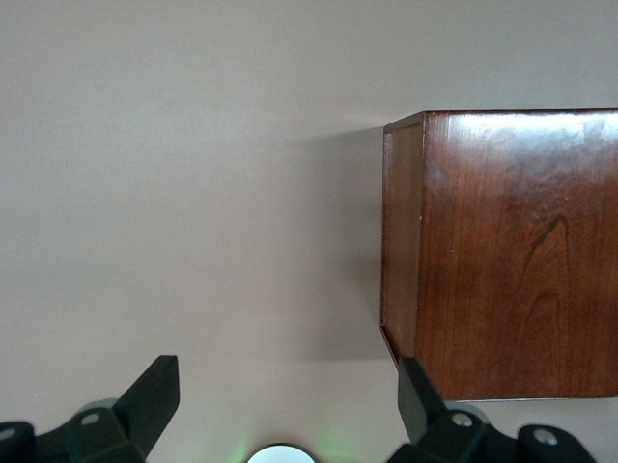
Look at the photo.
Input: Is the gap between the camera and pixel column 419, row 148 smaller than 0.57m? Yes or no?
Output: yes
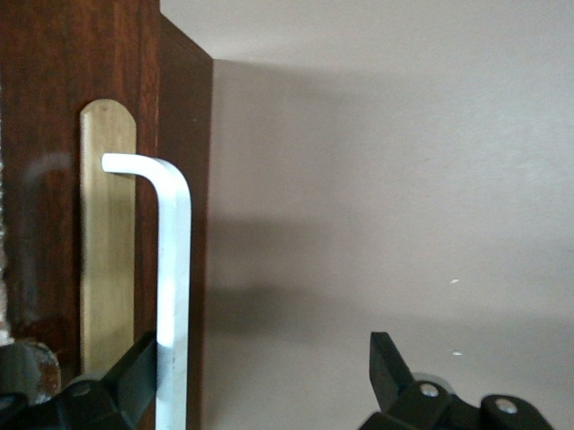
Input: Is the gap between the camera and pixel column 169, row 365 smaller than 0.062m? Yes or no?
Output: no
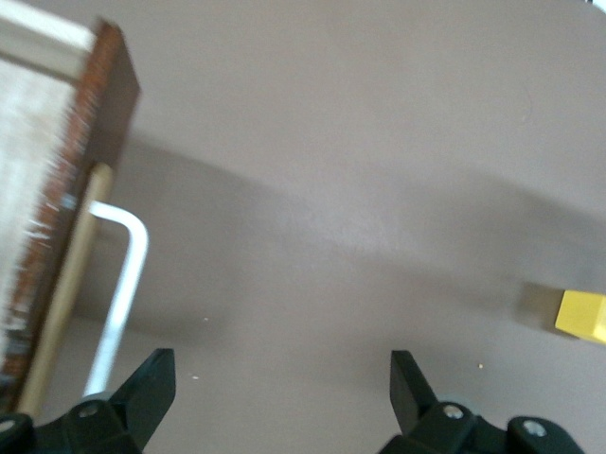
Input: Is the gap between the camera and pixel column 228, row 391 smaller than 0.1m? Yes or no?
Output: no
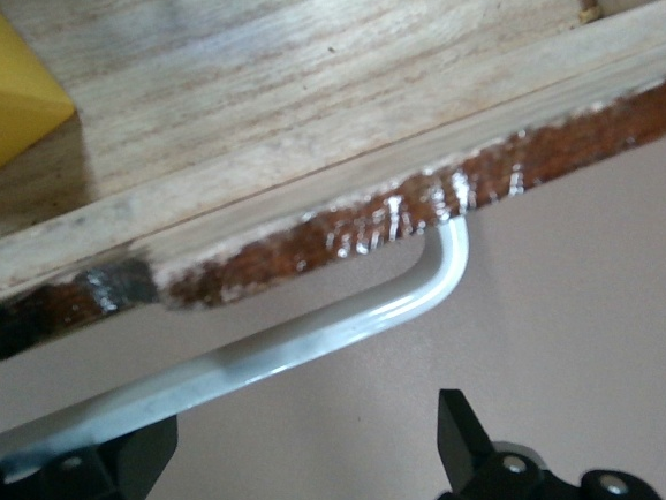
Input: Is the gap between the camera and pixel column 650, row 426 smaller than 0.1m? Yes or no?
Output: no
